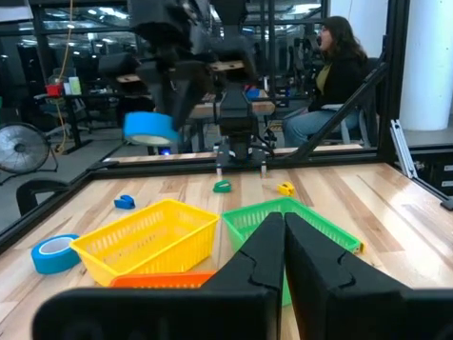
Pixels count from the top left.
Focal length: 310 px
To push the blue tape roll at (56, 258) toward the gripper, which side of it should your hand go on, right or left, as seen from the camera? left
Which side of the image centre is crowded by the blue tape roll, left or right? left
